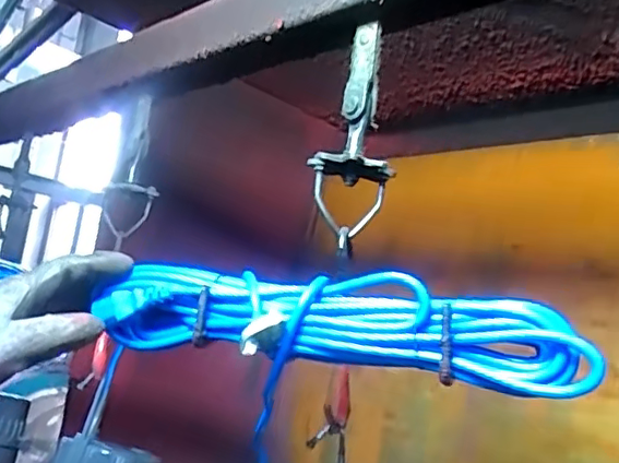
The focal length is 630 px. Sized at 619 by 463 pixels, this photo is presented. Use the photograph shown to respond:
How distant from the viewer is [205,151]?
1.607 m

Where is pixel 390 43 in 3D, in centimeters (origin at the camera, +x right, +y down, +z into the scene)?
(16.3, -38.0, 125.5)

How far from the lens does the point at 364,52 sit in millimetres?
587

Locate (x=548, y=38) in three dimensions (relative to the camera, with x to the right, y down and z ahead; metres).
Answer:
(0.435, -0.351, 1.123)

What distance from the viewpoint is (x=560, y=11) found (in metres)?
1.033

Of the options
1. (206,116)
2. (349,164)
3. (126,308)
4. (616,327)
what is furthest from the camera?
(206,116)

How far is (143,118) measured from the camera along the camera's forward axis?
2.790 feet

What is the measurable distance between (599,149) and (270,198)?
31.95 inches

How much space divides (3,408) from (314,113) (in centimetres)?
102.2

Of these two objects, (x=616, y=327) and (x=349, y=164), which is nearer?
(x=349, y=164)

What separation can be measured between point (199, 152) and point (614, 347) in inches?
41.30

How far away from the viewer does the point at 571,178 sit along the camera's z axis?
3.965 feet

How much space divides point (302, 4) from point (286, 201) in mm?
1047

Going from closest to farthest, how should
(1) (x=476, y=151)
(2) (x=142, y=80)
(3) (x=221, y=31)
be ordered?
(3) (x=221, y=31) → (2) (x=142, y=80) → (1) (x=476, y=151)

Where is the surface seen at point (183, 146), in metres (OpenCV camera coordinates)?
(-0.317, -0.214, 1.587)

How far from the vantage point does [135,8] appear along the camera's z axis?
1254mm

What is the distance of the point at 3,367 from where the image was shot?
41.7 centimetres

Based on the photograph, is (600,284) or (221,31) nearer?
(221,31)

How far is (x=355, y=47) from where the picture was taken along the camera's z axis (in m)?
0.596

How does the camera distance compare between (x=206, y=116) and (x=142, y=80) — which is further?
(x=206, y=116)

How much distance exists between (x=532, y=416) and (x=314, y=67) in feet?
3.035

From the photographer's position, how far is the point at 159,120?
1.314 m

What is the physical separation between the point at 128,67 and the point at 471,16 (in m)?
0.626
